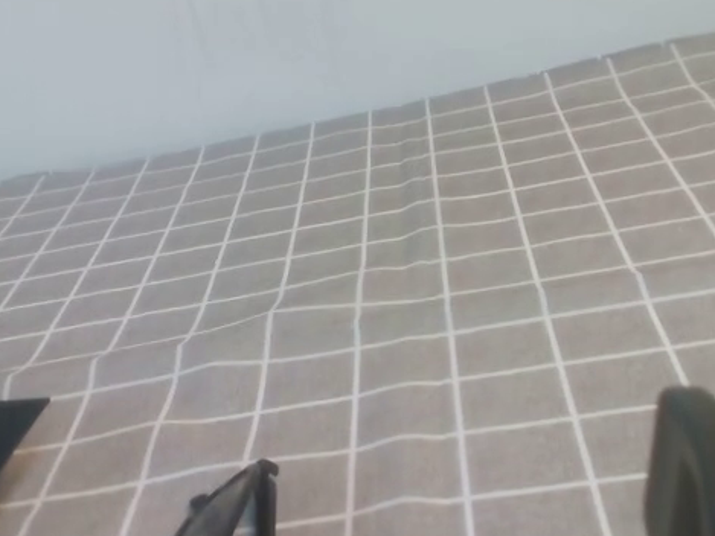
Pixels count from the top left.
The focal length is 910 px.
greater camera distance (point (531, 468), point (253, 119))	point (253, 119)
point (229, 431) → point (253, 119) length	42 centimetres
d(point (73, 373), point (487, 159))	32 centimetres
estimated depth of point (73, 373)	52 centimetres
